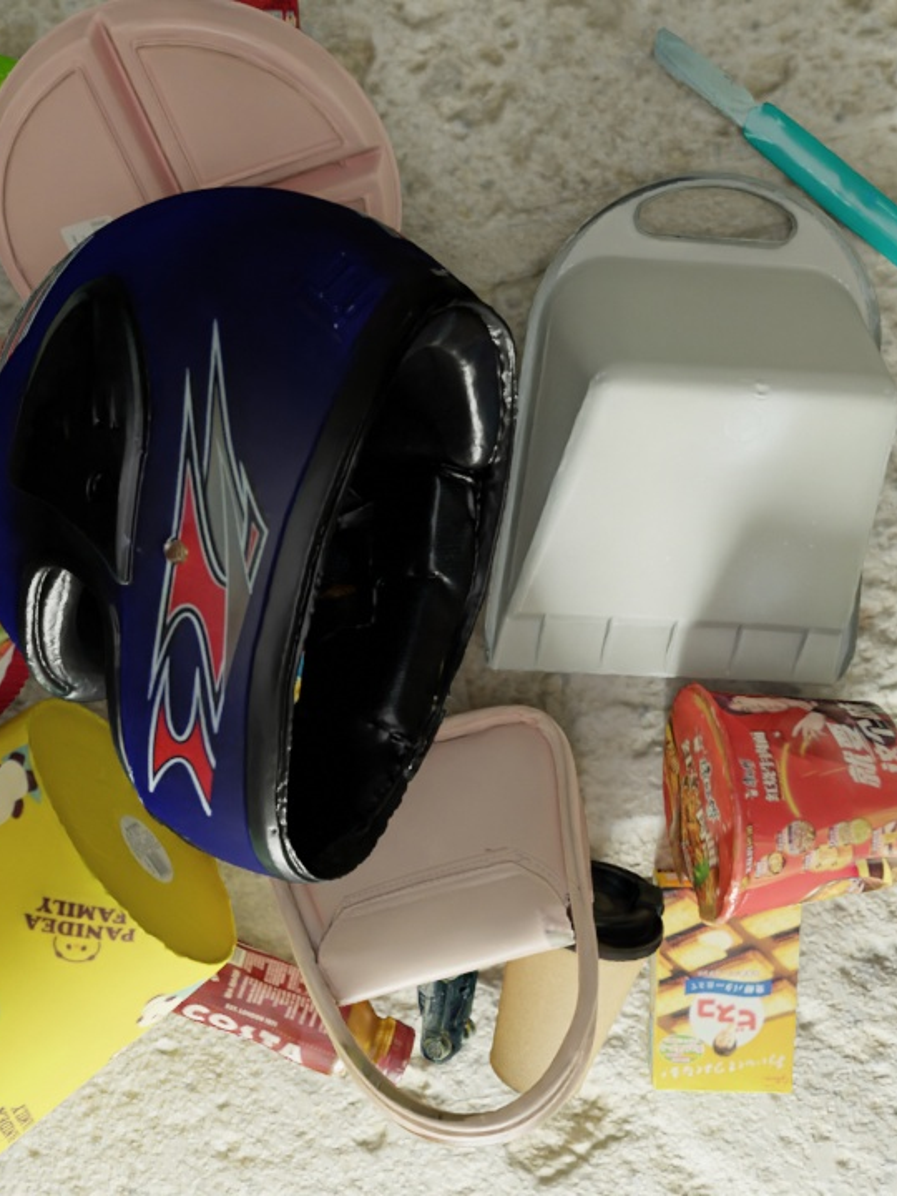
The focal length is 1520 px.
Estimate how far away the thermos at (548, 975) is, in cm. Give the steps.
Opposite edges: (631, 872), (506, 1085)
Actual span across the line of sight ≈ 15.1 cm
Apparent span = √((631 - 506)² + (1085 - 872)²) = 247 px
Depth = focal length × actual span / apparent span = 1520 × 15.1 / 247 = 92.9 cm
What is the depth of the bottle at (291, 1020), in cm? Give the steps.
Opposite edges: (207, 980), (408, 1063)
Actual span across the line of sight ≈ 13.8 cm
Apparent span = √((408 - 207)² + (1063 - 980)²) = 217 px
Depth = focal length × actual span / apparent span = 1520 × 13.8 / 217 = 96.7 cm
